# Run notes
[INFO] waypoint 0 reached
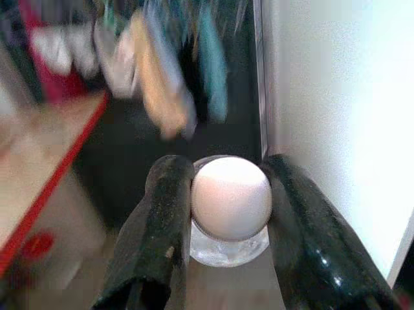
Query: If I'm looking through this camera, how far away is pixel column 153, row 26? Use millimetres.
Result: Looks like 596mm.
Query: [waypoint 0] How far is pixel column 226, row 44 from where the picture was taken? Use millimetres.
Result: 848mm, roughly.
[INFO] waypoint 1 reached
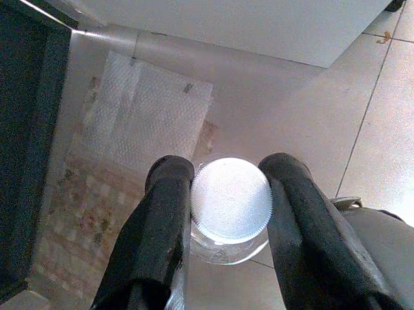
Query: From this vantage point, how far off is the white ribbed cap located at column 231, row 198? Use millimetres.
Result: I'd say 85mm.
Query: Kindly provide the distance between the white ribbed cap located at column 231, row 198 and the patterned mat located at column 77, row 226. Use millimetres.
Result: I'd say 833mm.
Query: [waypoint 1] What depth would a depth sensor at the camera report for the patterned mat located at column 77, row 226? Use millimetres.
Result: 786mm from the camera.
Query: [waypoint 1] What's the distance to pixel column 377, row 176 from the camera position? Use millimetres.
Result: Estimated at 602mm.
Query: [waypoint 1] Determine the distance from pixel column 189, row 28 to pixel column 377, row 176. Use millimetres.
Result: 541mm or so.
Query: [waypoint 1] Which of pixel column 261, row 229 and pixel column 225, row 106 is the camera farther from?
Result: Pixel column 225, row 106 is the more distant one.
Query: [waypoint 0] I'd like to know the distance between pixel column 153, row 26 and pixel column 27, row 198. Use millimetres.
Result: They're about 444mm apart.
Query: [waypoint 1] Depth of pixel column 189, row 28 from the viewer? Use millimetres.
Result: Somewhere near 548mm.
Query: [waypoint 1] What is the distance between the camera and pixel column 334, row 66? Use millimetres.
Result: Estimated at 601mm.
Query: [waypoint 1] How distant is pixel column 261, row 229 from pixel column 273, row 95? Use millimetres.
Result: That's roughly 599mm.
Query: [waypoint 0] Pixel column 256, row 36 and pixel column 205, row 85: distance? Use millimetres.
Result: About 231mm, straight-line.
